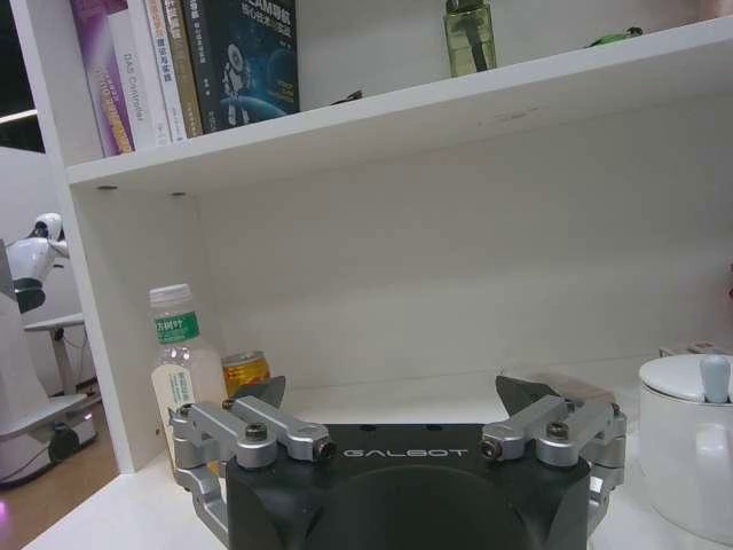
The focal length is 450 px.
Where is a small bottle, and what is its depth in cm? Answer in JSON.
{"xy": [470, 33], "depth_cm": 45.9}
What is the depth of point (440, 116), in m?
0.444
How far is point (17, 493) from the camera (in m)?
2.182
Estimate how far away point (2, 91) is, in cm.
529.3
